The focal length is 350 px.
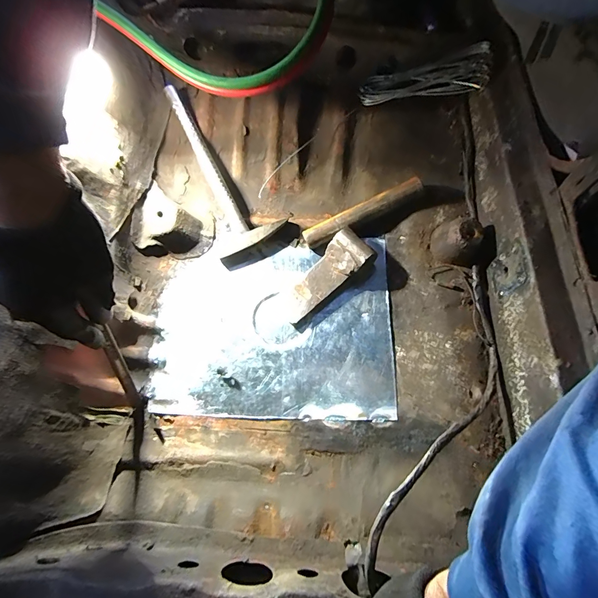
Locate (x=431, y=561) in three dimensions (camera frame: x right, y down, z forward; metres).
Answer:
(0.132, 0.261, 0.346)

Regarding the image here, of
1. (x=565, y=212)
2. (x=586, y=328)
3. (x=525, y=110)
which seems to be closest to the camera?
(x=586, y=328)

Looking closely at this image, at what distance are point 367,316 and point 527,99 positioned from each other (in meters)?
0.366

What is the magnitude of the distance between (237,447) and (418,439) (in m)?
0.219

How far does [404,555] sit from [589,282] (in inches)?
13.29

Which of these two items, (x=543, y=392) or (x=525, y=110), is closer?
(x=543, y=392)

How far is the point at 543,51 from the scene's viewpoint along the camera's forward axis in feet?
1.166

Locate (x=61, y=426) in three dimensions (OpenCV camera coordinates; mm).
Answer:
(-242, 130, 355)

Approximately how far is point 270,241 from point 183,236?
0.130 metres

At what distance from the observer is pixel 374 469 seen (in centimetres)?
41.1

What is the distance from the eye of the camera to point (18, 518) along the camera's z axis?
31.0 centimetres

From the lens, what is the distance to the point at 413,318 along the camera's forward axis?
484 mm

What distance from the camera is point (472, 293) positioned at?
0.470 meters

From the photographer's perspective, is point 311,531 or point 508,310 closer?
point 311,531

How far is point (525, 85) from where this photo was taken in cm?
48.2

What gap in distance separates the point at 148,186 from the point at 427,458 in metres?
0.500

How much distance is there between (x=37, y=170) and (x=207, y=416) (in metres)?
0.325

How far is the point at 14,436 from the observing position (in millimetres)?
312

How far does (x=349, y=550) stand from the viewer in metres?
0.332

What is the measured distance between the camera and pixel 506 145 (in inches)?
18.35

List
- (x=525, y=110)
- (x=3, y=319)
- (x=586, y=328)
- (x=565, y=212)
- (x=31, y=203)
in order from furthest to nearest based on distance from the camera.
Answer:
(x=525, y=110) > (x=565, y=212) > (x=586, y=328) > (x=3, y=319) > (x=31, y=203)

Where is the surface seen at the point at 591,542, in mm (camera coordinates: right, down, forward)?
(142, 119, 169)

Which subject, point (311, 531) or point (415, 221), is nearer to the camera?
point (311, 531)
